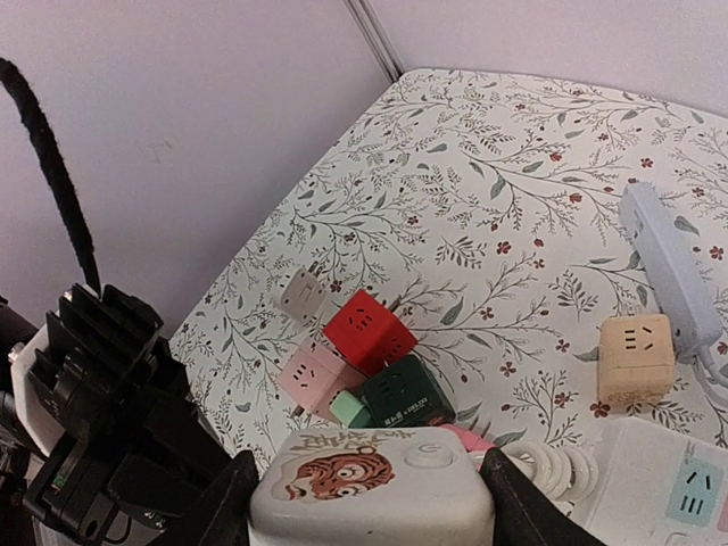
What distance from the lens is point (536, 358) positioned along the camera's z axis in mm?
322

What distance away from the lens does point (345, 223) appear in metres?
0.541

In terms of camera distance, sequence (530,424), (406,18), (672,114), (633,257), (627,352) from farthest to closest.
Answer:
1. (406,18)
2. (672,114)
3. (633,257)
4. (530,424)
5. (627,352)

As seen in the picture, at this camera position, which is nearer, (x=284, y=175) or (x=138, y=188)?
(x=138, y=188)

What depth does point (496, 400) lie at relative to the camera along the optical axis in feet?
1.048

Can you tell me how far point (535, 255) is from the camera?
37.8 cm

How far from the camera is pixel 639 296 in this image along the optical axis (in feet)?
0.983

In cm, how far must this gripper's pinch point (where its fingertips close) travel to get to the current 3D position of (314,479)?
1.7

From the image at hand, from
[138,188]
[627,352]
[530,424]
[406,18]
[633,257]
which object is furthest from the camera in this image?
[406,18]

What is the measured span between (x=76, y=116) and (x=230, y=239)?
0.343 m

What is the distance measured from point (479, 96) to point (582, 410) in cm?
49.5

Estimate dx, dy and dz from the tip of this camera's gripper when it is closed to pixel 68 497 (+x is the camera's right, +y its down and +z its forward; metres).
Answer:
(-0.108, 0.029, 0.001)

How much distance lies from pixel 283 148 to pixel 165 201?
0.234 metres

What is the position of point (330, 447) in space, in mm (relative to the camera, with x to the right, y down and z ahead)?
(-10, 48, 98)

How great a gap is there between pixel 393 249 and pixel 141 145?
41.1 centimetres

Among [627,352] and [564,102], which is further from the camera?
[564,102]

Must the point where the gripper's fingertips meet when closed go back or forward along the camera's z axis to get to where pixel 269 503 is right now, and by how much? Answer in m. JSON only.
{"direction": "back", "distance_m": 0.020}

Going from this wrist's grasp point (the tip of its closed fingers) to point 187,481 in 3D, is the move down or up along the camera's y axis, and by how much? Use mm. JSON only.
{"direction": "down", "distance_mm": 30}

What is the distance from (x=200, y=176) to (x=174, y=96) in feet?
0.466

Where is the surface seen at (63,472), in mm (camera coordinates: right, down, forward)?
(-115, 76, 102)

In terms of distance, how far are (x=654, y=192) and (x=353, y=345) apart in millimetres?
327

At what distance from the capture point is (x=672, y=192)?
1.078 ft

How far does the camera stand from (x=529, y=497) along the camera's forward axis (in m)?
0.066

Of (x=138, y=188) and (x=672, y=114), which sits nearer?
(x=672, y=114)

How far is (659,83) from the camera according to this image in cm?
38.4

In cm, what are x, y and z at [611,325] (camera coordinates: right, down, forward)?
(18.6, 4.1, 25.2)

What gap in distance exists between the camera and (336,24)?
63.6cm
